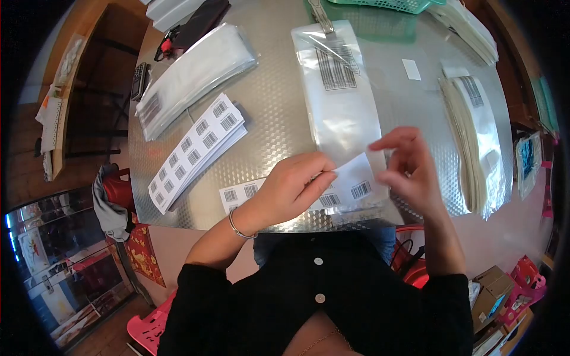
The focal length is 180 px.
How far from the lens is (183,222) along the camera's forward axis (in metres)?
1.614

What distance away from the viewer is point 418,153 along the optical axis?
16.6 cm

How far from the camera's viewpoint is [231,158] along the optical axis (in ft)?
3.438

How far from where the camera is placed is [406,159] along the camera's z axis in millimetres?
203

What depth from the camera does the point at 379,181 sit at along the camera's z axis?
182 mm

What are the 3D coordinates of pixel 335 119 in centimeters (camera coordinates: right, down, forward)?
(7.8, -10.2, 26.3)

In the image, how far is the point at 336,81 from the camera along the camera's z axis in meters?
0.252

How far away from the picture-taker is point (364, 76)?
238 millimetres

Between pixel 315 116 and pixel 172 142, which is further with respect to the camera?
pixel 172 142

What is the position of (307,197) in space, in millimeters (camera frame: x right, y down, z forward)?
(24, 14, 207)

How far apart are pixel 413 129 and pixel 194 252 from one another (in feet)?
1.218

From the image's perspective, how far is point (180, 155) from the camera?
294 mm

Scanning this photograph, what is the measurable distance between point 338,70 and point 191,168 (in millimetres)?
304

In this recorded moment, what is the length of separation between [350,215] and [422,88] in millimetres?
280

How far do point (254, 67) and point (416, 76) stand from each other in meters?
0.307

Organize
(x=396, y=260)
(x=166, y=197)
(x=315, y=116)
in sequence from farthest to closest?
(x=396, y=260)
(x=166, y=197)
(x=315, y=116)

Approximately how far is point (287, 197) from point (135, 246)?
5.671ft

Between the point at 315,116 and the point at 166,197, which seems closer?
the point at 315,116

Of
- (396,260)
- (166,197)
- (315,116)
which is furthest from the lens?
(396,260)

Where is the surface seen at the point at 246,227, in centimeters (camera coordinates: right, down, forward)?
(-5.1, 5.5, 22.8)

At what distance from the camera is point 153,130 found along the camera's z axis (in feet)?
0.990

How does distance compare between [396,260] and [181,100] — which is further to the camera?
[396,260]

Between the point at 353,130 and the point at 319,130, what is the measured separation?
0.055 metres
